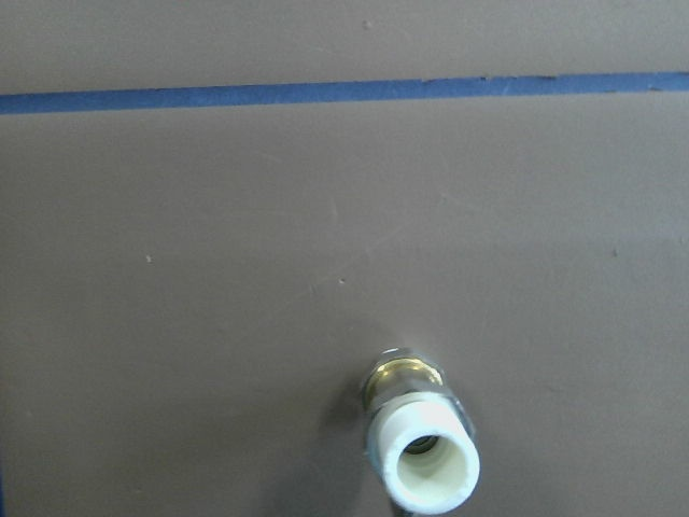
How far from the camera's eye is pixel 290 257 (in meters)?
0.24

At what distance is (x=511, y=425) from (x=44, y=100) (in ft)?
0.88

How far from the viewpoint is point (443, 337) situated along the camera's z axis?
0.24 meters

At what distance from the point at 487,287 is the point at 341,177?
0.09m

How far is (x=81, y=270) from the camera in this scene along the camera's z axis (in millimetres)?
237

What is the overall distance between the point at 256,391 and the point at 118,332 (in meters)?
0.07

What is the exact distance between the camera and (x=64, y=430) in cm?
24.2

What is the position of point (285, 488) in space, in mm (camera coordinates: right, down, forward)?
(-29, 111, 244)

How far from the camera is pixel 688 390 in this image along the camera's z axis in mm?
241

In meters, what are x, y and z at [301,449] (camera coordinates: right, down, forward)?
(-0.021, 0.091, 0.243)

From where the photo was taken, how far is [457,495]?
184 mm

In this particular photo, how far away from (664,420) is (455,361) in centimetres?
10.7

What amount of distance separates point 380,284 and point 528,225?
7.4cm

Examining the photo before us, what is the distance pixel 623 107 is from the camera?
0.758 ft

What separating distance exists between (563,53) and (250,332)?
19.5 cm

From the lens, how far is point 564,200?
0.769ft

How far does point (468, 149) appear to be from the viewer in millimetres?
232

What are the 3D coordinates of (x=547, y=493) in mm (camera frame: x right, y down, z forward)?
(99, 114, 245)
